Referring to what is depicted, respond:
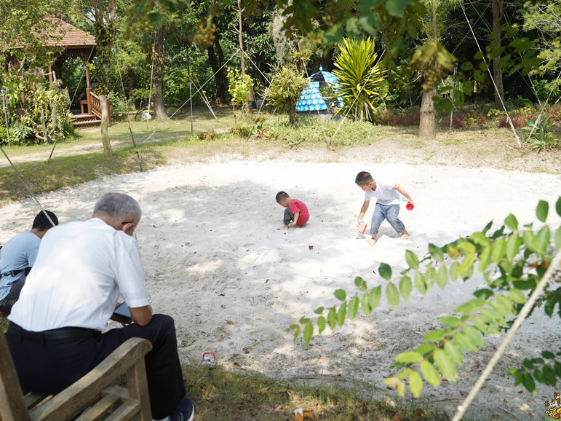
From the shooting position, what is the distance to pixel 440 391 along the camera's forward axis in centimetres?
337

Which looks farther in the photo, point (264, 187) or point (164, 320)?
point (264, 187)

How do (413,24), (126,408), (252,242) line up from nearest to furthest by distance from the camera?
(413,24) → (126,408) → (252,242)

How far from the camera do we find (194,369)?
11.4ft

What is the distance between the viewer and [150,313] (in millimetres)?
2606

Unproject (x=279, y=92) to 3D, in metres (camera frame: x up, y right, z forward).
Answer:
(3.36, -0.02, 13.99)

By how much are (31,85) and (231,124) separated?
7.54 metres

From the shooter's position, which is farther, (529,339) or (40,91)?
(40,91)

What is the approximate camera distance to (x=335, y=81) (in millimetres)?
17480

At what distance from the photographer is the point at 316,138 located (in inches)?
540

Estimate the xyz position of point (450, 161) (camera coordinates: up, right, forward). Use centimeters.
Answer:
(113, 392, 1121)

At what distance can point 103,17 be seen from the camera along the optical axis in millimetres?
12200

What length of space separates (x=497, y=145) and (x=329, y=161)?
4.08 m

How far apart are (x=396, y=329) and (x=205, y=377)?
1859 millimetres

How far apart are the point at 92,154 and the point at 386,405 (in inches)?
490

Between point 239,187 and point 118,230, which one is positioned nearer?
point 118,230

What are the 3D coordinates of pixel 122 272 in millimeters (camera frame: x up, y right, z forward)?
(-317, -804, 2507)

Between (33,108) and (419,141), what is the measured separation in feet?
40.9

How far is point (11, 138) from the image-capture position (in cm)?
1603

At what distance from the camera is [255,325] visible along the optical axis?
4.61 metres

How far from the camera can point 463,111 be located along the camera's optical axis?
1807cm

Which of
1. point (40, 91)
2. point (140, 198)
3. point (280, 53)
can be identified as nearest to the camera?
point (140, 198)

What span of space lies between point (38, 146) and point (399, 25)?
1644 centimetres
